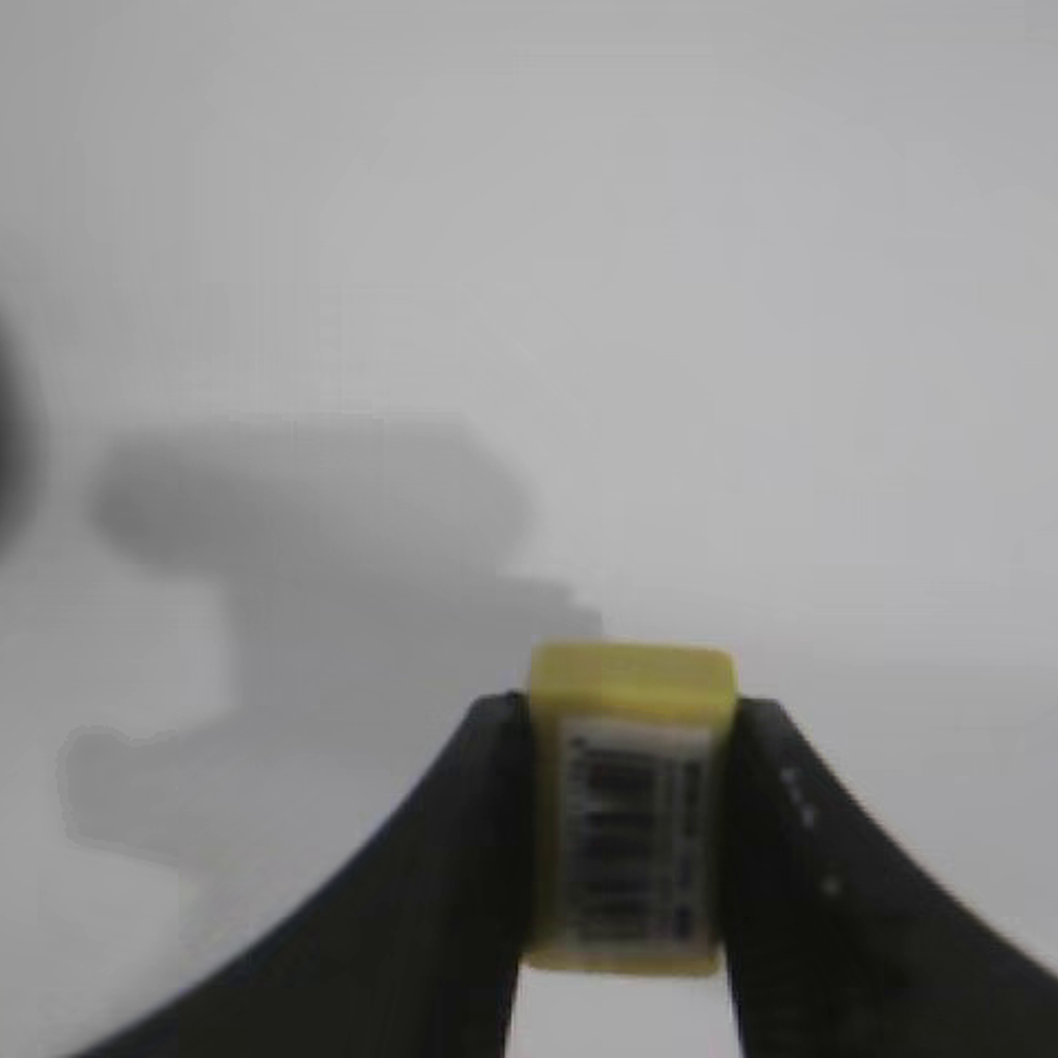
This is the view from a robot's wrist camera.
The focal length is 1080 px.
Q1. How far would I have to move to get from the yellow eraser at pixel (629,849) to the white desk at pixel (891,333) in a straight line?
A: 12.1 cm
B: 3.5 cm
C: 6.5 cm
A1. A

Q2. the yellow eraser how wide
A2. 1.8 cm

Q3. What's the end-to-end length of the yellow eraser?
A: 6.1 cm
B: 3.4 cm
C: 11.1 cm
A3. B

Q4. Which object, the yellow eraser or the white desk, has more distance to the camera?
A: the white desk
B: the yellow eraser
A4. A

